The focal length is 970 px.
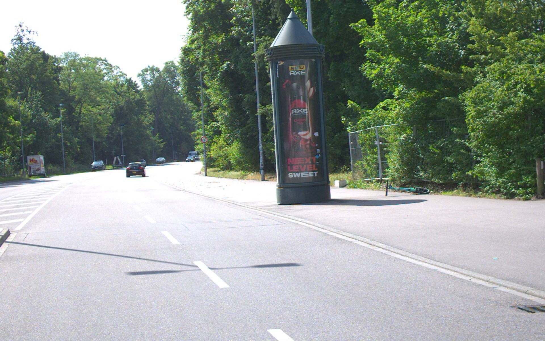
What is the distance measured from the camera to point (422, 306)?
32.9 feet

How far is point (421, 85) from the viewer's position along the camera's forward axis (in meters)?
28.0

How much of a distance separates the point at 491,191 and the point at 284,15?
27.0 m

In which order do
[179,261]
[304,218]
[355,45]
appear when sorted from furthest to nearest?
[355,45] → [304,218] → [179,261]

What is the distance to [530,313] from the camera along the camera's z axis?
963 cm

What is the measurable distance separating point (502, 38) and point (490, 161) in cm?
339

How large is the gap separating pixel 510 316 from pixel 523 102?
13.7m

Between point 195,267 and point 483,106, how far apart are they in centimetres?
1182

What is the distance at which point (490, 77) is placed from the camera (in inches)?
994

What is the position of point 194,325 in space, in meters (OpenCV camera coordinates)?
(-0.72, 1.49, 9.25)

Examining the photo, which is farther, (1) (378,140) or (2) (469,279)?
(1) (378,140)

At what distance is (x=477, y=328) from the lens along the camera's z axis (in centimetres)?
876

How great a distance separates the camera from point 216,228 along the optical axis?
2082 centimetres

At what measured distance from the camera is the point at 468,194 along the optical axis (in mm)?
26006

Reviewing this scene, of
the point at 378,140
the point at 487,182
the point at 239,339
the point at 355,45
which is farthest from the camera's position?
the point at 355,45

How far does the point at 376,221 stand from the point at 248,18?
3845 centimetres

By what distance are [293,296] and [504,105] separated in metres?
13.0

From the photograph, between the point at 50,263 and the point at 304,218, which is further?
the point at 304,218

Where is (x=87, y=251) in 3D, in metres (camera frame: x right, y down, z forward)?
(-3.24, 1.47, 17.13)

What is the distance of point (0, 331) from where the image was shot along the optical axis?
9143 mm

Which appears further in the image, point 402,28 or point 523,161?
point 402,28

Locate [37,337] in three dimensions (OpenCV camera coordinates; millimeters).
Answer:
(-2108, 1523, 8778)

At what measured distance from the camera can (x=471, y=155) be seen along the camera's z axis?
88.0ft
